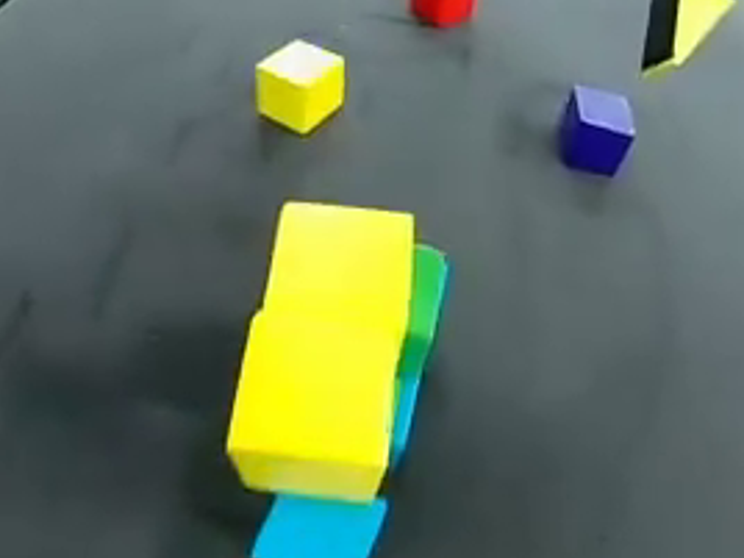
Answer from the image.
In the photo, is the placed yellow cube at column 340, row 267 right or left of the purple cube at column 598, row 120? left
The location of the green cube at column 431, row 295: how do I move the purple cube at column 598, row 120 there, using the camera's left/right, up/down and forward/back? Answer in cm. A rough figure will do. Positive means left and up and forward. 10, -10, -8
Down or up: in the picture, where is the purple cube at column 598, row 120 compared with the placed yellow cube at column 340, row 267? up
